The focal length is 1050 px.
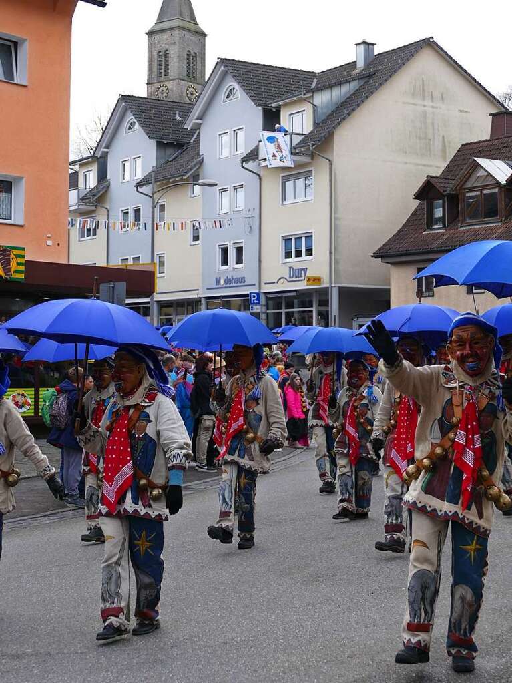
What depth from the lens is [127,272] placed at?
24.3m

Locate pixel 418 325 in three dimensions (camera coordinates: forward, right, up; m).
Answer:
(9.90, 1.53, 0.15)

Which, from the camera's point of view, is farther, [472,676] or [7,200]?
[7,200]

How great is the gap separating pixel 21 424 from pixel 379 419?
389cm

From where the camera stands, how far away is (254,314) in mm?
46406

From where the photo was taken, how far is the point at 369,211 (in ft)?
143

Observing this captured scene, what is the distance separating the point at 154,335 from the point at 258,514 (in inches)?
224

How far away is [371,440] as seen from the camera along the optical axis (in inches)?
404

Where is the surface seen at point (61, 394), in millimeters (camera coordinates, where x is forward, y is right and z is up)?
(11828, -2198, -602)

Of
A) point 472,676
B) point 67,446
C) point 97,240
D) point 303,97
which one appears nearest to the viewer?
point 472,676

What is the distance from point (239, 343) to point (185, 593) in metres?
2.65

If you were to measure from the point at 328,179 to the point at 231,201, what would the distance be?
662 cm

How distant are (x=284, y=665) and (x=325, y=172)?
38.4 m

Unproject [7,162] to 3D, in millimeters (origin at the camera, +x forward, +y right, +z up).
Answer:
(23812, -5636, 4061)

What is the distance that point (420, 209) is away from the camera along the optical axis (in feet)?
134

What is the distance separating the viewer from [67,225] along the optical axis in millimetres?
25062

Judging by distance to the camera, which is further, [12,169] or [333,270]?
[333,270]

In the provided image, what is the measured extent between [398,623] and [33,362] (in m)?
15.0

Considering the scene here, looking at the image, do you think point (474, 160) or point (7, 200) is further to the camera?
point (474, 160)

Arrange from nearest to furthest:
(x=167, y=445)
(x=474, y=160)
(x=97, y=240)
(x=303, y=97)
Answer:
(x=167, y=445) < (x=474, y=160) < (x=303, y=97) < (x=97, y=240)

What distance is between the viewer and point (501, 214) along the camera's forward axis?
121ft

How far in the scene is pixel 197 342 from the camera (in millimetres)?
9984

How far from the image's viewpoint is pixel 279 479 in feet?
51.2
